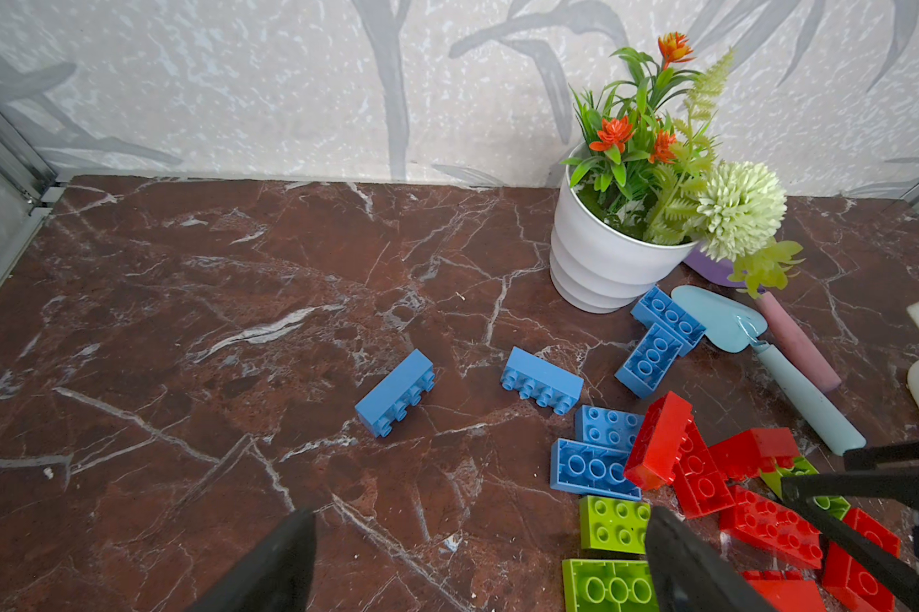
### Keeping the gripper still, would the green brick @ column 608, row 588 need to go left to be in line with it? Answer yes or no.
yes

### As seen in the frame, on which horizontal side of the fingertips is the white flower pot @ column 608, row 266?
right

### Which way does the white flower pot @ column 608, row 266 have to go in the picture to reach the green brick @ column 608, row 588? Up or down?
down

